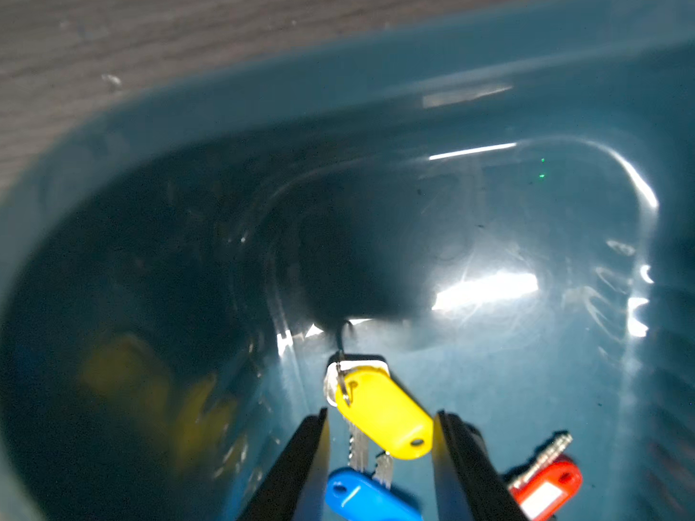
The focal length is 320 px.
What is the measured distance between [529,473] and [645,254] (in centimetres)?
9.5

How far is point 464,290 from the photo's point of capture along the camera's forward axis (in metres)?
0.10

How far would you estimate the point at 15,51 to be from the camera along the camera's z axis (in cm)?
9.1

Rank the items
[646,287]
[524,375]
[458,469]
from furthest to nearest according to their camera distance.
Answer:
1. [524,375]
2. [646,287]
3. [458,469]

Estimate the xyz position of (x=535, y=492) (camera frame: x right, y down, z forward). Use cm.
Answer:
(7.9, 9.1, 13.0)

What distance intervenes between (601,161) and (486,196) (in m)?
0.03

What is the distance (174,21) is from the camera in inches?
3.37

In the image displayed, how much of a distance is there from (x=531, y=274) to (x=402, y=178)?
5.3cm

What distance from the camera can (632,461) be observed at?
12.0 centimetres

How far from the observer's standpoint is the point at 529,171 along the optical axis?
0.09 m

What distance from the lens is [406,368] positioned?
11.7cm

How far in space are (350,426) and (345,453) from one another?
0.01m

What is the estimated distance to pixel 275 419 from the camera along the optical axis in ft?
0.37

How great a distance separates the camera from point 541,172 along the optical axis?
0.09 metres

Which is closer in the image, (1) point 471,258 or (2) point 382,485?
(1) point 471,258

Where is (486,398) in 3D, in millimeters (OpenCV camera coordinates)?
(54, 50, 120)

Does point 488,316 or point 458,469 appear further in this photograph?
point 488,316

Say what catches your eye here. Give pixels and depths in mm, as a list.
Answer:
- yellow tag (385,411): 117 mm
- blue tag (372,501): 135 mm
- red tag (545,488): 129 mm
